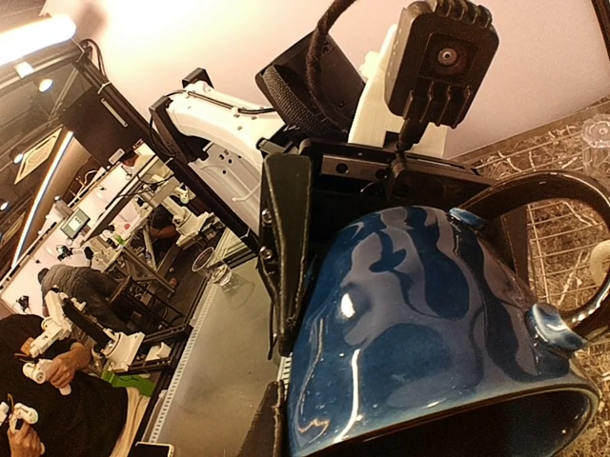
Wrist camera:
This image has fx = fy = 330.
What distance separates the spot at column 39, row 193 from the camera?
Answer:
Roughly 3507 mm.
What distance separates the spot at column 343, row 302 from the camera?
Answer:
Roughly 77 mm.
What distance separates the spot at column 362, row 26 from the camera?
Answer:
Roughly 513 mm.
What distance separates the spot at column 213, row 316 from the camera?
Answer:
Roughly 834 mm.
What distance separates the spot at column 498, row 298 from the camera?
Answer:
Roughly 62 mm.
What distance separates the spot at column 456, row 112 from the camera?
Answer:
Roughly 122 mm.
